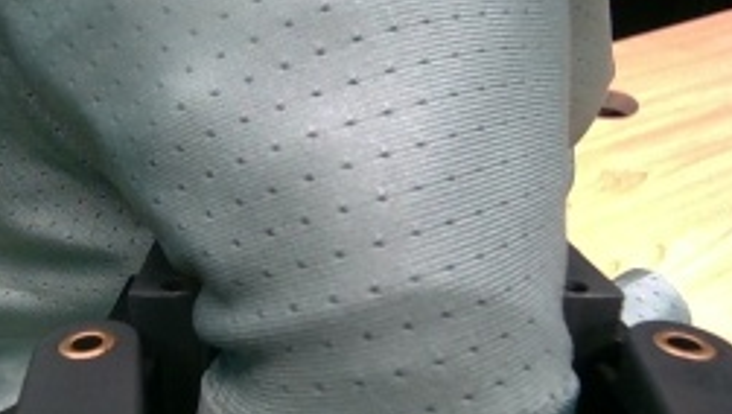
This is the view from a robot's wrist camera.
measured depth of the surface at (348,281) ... 0.068 m
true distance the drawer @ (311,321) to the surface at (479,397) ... no drawer visible
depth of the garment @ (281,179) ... 0.069 m
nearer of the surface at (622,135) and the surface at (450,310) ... the surface at (450,310)
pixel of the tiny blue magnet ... no tiny blue magnet in this image
